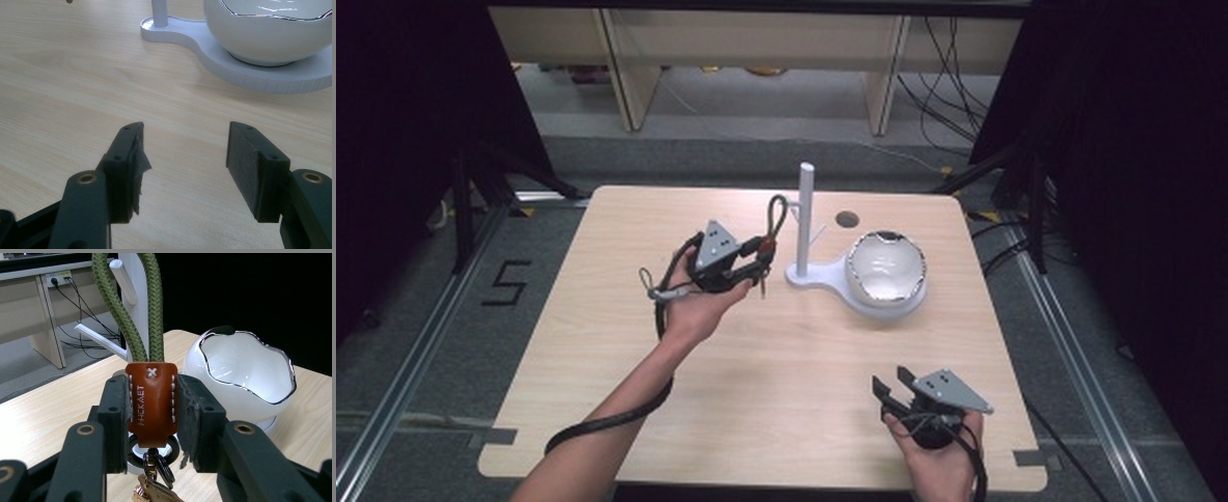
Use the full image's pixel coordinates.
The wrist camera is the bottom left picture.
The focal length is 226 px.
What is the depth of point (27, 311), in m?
1.356
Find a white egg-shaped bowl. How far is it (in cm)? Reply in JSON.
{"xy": [247, 373], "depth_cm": 32.4}
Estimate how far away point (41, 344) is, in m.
1.774
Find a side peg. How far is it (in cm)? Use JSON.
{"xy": [124, 277], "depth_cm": 14.0}
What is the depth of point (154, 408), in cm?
9.7
